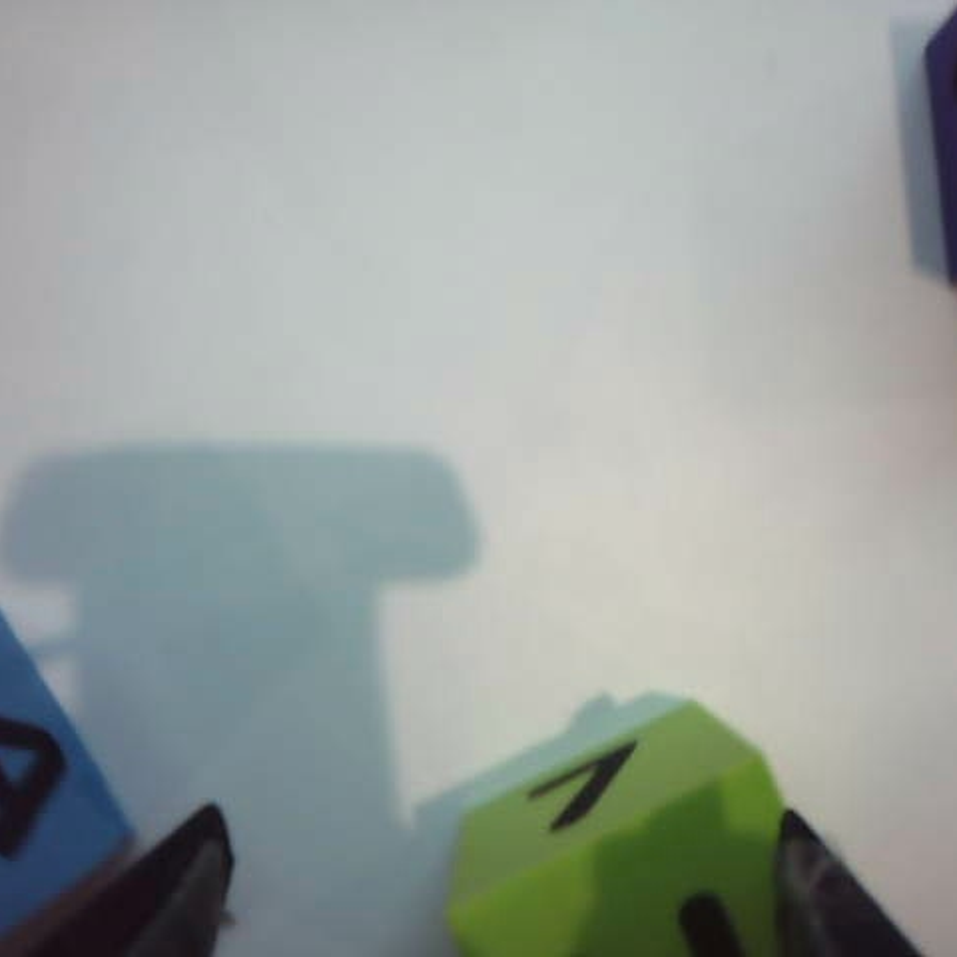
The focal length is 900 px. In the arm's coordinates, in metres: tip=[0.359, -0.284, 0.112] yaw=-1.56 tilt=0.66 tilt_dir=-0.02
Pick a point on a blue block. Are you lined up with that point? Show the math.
Blue block: at (26, 818)
Going straight down, the gripper lands at: (524, 741)
Gap right in the picture ~ -0.076 m
Gap up in the picture ~ -0.009 m
Picture right, in the arm's axes = (cos(yaw), sin(yaw)) = (cos(-1.56), sin(-1.56)) = (0.011, -1.000)
Picture up, in the arm's axes = (-sin(yaw), cos(yaw)) = (1.000, 0.011)
Move = gap right * picture right + gap up * picture up = -0.076 * (0.011, -1.000) + (-0.009) * (1.000, 0.011) = (-0.010, 0.076) m
New position = tip + move = (0.359, -0.284) + (-0.010, 0.076) = (0.349, -0.208) m
Distance to move = sqrt((-0.010)**2 + 0.076**2) = 0.077 m
Lined up (within 0.02 m)? 0.077 >= 0.02, so no
